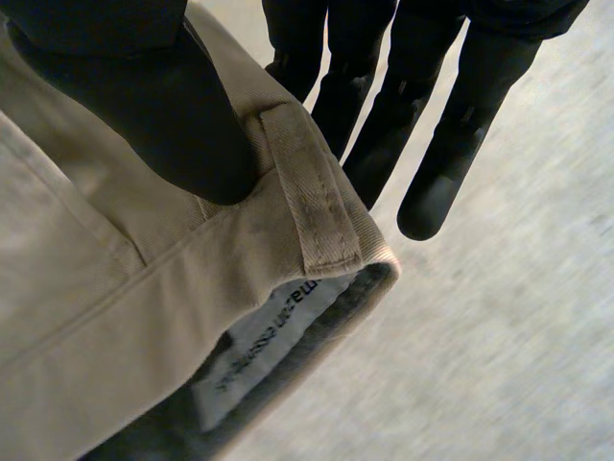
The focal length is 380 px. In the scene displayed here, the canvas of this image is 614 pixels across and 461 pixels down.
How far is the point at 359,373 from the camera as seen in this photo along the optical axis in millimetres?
651

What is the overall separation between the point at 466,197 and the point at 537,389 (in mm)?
342

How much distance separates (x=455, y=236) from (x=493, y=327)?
16.8cm

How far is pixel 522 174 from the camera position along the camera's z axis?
0.684 meters

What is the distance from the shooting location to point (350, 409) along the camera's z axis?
2.106ft

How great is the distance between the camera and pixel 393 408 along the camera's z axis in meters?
0.636

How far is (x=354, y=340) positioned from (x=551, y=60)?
0.646m

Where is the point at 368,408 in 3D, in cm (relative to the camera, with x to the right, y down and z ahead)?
(11.1, 30.8, 64.0)

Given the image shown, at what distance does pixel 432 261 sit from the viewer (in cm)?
67.2

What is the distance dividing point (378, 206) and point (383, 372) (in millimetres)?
292

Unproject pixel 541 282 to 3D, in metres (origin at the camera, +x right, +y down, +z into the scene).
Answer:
(0.411, 0.096, 0.649)

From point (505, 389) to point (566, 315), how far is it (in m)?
0.164

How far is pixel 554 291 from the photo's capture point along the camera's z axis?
0.644 meters

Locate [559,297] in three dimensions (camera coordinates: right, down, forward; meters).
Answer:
(0.439, 0.120, 0.641)

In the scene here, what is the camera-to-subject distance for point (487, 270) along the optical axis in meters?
0.660

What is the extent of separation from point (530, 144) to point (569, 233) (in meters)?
0.175

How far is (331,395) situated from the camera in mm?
649

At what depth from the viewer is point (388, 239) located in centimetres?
68.4
